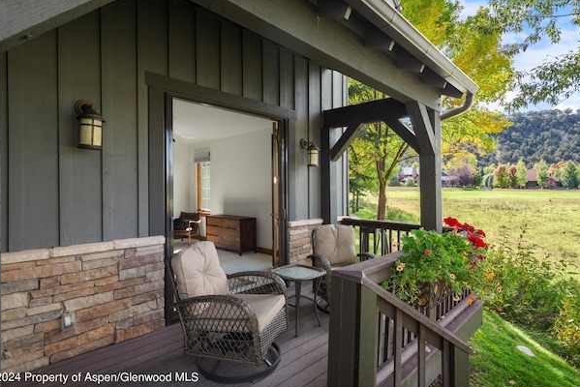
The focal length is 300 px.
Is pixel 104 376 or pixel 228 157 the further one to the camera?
pixel 228 157

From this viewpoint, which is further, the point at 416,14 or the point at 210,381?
the point at 416,14

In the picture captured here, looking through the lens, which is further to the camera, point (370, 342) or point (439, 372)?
point (439, 372)

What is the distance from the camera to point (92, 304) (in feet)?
8.68

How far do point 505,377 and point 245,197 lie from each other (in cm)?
543

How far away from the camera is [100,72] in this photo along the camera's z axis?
8.91 ft

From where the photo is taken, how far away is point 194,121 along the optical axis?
608 centimetres

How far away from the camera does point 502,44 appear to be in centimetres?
576

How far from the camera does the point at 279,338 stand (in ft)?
9.48

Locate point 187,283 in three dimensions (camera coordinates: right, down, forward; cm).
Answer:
(-81, 72, 241)

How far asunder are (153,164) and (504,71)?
6511 mm

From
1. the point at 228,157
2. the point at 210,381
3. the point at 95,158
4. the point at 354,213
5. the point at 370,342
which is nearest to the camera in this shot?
the point at 370,342

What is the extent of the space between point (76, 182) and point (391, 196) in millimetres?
7437

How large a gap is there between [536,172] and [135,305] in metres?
8.17

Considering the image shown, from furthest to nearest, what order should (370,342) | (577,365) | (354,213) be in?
1. (354,213)
2. (577,365)
3. (370,342)

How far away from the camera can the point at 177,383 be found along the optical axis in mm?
2230

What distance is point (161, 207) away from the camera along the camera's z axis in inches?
121

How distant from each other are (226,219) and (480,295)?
4964 mm

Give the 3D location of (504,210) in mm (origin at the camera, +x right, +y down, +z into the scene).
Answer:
(4752, 370, 6573)

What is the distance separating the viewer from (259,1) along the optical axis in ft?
5.75

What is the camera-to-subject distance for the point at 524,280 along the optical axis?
4.71 m

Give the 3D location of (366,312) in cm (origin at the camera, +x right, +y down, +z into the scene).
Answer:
(42, 65, 165)

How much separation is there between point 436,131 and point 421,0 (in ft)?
12.8
